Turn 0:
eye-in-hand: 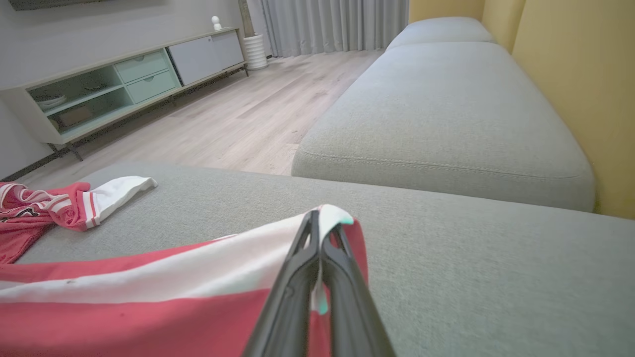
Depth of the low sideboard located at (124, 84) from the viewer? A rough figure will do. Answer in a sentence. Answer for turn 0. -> It's 1.7 meters away.
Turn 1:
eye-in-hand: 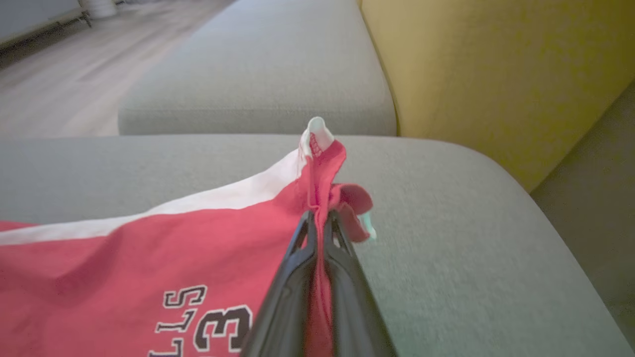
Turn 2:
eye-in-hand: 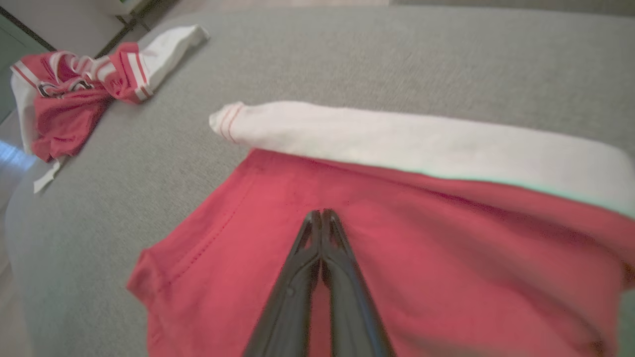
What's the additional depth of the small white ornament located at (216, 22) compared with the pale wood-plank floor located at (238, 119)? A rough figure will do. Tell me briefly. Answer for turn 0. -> Around 0.8 meters deeper.
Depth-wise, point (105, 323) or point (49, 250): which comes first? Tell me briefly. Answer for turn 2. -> Point (105, 323), it seems.
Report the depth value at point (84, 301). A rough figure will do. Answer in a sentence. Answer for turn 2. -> That's 0.2 meters.
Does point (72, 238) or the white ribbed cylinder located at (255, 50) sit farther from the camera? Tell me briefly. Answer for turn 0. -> The white ribbed cylinder located at (255, 50).
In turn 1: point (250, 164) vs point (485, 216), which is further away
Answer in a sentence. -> It would be point (250, 164).
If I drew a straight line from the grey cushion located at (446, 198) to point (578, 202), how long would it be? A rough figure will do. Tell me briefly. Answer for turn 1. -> Best guess: 0.4 meters.
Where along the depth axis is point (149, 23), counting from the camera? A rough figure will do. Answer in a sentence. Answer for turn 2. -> It's 1.6 meters away.
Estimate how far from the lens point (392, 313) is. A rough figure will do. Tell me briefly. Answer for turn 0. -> Maybe 0.2 meters.
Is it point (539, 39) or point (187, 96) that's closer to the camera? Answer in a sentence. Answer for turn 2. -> Point (539, 39) is nearer the lens.
